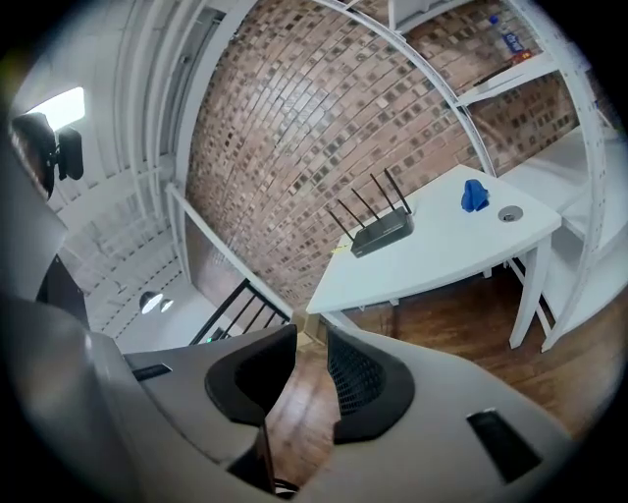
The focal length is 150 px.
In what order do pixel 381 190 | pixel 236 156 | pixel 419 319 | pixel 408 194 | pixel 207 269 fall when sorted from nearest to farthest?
pixel 381 190, pixel 408 194, pixel 419 319, pixel 236 156, pixel 207 269

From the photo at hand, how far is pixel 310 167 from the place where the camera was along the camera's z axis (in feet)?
2.753

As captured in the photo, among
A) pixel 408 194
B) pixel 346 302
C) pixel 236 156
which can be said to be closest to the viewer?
pixel 346 302

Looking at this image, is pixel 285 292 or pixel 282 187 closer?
pixel 282 187

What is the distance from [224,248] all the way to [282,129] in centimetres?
138.6

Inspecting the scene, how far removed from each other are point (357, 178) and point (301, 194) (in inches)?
15.32

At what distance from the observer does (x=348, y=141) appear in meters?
0.670

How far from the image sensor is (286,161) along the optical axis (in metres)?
0.875

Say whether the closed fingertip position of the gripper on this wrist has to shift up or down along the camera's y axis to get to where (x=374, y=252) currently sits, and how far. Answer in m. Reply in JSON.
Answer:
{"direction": "up", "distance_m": 0.047}

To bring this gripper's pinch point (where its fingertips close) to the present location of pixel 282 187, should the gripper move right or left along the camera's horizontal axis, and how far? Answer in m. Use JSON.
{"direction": "left", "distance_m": 0.215}

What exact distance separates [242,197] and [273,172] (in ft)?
1.457

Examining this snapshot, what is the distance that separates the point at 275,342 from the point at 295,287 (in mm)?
1664

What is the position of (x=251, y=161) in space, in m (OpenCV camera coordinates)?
(-0.459, -0.673, 0.964)

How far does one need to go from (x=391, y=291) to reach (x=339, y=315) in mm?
325

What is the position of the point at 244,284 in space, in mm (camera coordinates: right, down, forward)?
(-875, 423, 1777)

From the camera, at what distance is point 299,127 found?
0.710 meters

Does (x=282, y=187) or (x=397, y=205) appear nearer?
(x=397, y=205)

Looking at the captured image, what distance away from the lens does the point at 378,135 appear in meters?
0.592

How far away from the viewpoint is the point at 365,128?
1.953 ft

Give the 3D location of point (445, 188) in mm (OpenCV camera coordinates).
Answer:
(557, -265, 468)

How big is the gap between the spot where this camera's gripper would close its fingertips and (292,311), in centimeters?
190.2

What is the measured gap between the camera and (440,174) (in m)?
0.565

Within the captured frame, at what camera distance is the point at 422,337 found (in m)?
0.773

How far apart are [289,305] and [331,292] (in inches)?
65.88

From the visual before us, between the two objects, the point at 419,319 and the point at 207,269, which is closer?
the point at 419,319

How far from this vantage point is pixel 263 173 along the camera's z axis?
0.991 meters

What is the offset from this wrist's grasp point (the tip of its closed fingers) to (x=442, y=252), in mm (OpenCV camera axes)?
(334, -49, 199)
